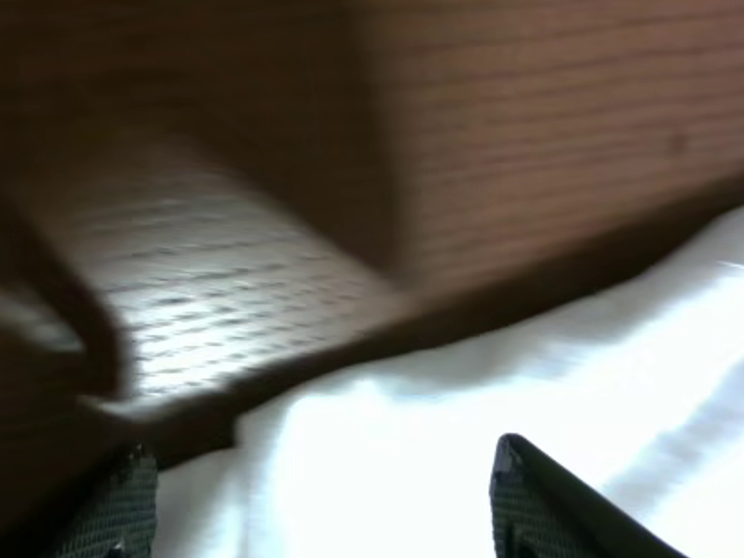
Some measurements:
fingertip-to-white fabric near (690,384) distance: 4in
